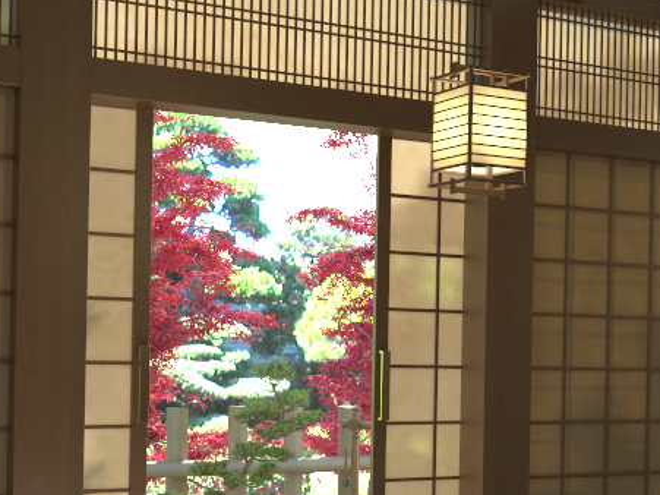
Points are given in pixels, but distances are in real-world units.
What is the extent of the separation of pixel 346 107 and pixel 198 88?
65 cm

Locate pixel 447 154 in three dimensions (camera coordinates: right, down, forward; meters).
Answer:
(0.36, -0.29, 4.06)

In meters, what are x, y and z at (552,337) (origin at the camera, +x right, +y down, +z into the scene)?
(1.03, 0.42, 5.95)

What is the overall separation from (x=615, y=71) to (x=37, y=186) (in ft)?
9.40

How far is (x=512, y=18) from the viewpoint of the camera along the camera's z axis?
5.83 metres

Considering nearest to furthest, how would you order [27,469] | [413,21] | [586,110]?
[27,469] → [413,21] → [586,110]

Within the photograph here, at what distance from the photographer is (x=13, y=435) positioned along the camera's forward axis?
4698mm

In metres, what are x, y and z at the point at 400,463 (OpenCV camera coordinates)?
(0.31, 0.95, 5.66)

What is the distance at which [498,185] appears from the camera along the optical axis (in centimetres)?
574

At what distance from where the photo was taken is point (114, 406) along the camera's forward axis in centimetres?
508

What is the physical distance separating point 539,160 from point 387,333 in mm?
1095

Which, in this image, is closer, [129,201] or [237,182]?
[129,201]

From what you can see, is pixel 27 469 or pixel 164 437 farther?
pixel 164 437

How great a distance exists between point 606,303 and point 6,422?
2855mm

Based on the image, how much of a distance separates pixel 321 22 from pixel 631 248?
1889mm

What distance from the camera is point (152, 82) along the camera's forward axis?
5.03 meters

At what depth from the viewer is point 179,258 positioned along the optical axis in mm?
8684

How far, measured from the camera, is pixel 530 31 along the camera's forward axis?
5870 millimetres

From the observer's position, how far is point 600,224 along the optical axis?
6.12 metres

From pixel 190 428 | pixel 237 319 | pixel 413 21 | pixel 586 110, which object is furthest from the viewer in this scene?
pixel 190 428

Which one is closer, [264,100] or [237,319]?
[264,100]

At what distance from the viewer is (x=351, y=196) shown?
1230cm

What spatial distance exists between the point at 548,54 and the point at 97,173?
2.20 metres
